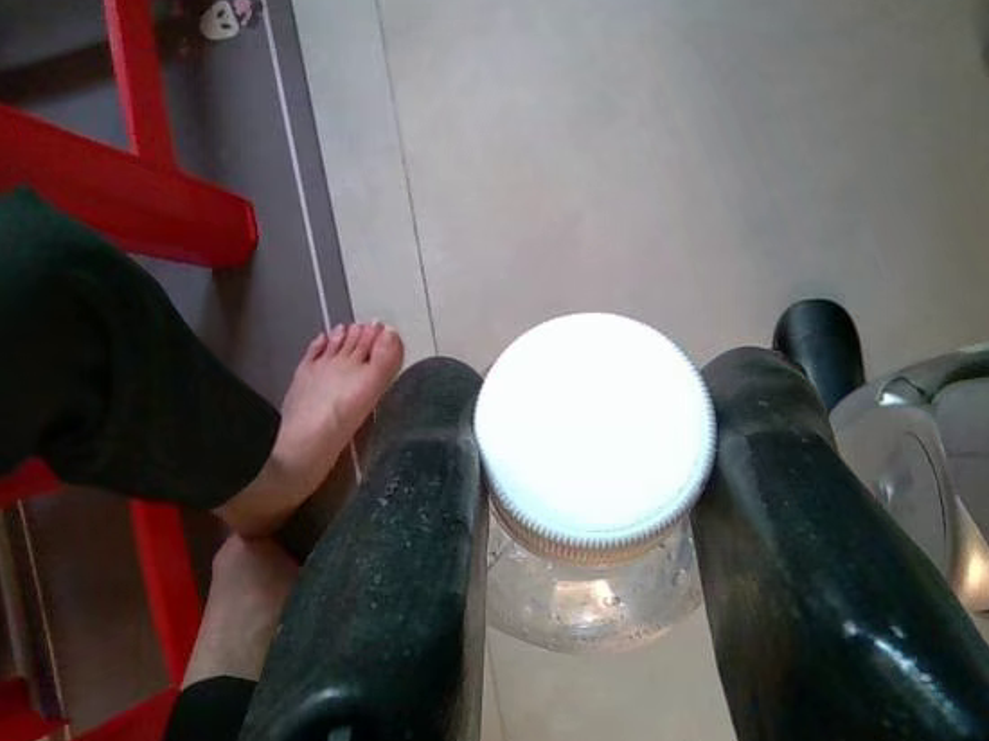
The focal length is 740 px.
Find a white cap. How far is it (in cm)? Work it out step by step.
Location: (594, 423)
Endpoints: (565, 318), (630, 554)
Apparent span = sqrt((630 - 565)**2 + (554 - 318)**2) = 245 px
Actual span ~ 2.9 cm
Distance from the camera = focal length * actual span / apparent span = 740 * 2.9 / 245 = 8.8 cm
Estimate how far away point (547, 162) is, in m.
0.69
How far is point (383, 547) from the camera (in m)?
0.06
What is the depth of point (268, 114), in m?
0.74
